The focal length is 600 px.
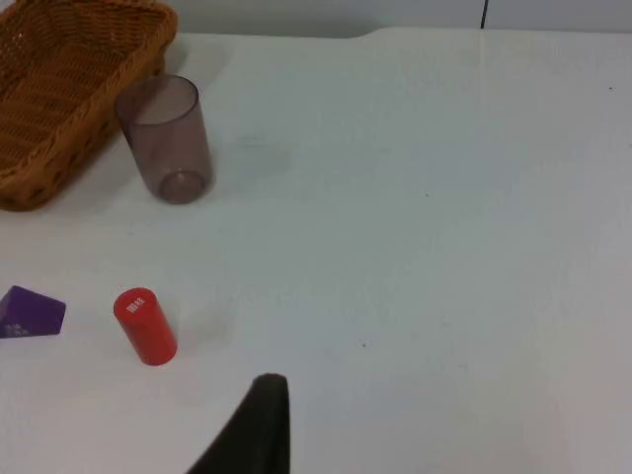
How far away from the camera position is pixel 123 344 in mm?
450

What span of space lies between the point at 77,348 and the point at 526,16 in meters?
0.609

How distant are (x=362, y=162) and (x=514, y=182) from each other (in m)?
0.141

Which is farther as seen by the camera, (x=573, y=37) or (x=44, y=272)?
(x=573, y=37)

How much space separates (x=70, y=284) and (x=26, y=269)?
4.5 centimetres

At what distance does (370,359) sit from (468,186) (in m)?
0.206

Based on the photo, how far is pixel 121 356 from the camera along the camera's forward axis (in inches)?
17.45

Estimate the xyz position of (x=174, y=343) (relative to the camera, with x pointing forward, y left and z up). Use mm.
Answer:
(438, 102, -65)

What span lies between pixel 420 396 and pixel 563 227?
0.207 metres

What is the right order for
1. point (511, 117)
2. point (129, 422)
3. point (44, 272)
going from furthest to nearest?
1. point (511, 117)
2. point (44, 272)
3. point (129, 422)

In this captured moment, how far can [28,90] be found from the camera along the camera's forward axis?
2.172 feet

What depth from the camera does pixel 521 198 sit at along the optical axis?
537 millimetres

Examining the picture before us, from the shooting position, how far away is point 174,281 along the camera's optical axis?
0.488 meters

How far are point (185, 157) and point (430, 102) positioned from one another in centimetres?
27.8

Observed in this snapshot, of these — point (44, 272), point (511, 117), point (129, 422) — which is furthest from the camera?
point (511, 117)

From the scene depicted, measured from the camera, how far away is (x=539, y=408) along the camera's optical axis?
15.99 inches

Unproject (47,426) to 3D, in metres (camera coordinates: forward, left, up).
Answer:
(0.409, 0.180, -0.116)

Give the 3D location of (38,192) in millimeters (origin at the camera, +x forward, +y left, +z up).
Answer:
(526, 240, 54)

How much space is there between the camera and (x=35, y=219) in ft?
1.775

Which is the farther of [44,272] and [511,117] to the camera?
[511,117]

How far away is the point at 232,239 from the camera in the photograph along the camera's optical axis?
517 mm

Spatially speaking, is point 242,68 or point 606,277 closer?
point 606,277

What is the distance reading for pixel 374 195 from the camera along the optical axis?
54.7 centimetres
